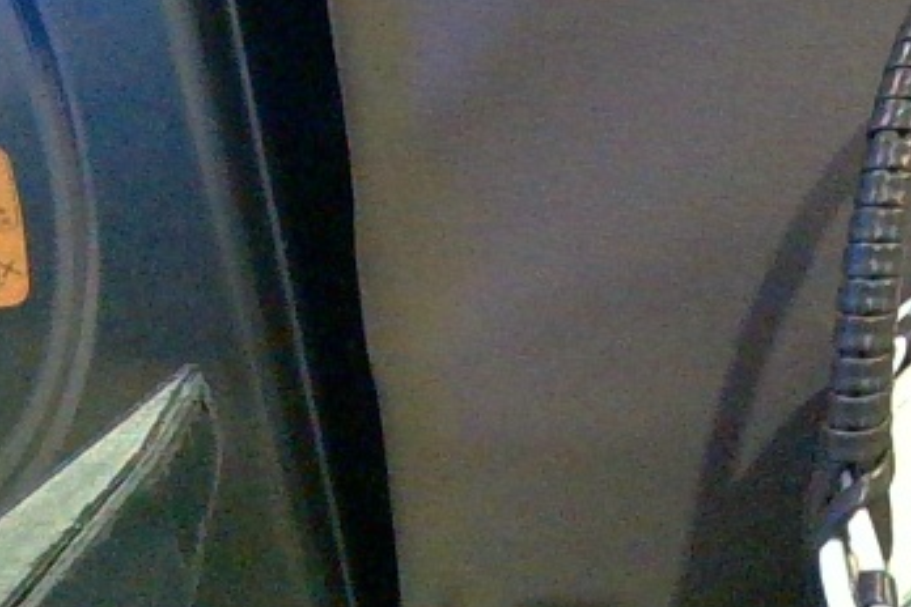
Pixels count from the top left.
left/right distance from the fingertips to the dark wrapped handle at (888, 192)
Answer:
Something like 5.9 centimeters to the right.
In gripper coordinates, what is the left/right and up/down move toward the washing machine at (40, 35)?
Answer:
Move the gripper 15.2 centimeters to the left and 5.2 centimeters down.
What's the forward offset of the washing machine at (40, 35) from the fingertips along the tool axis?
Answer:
About 20.2 centimeters along the axis.
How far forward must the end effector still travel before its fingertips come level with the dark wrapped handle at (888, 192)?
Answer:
Something like 9.1 centimeters.
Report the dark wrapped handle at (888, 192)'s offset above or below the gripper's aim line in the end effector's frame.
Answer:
Move the gripper 3.6 centimeters down.
